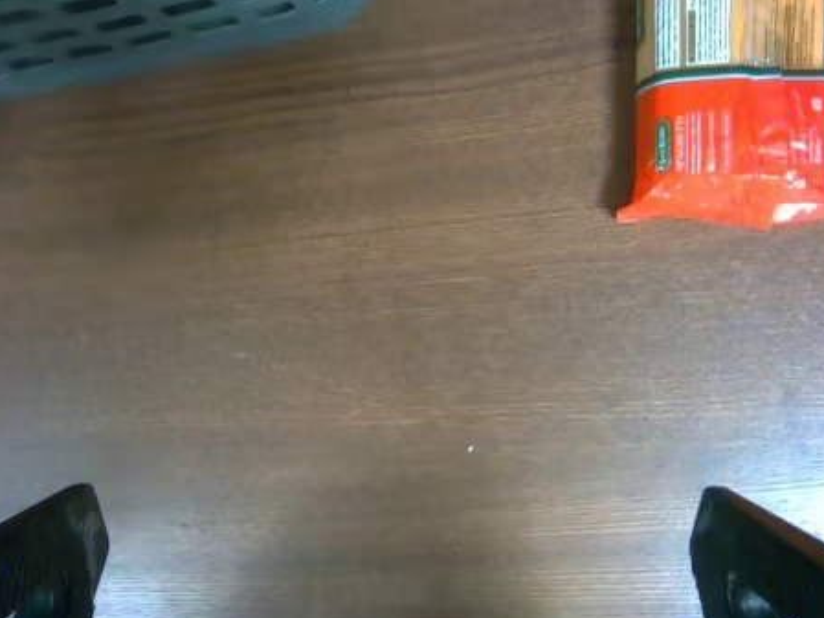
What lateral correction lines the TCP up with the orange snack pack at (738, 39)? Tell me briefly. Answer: About 0.153 m right, I think.
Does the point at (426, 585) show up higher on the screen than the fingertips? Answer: No.
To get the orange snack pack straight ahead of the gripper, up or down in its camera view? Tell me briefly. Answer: Move up in the image.
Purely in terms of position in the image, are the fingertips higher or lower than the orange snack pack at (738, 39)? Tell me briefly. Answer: The fingertips are lower in the image.
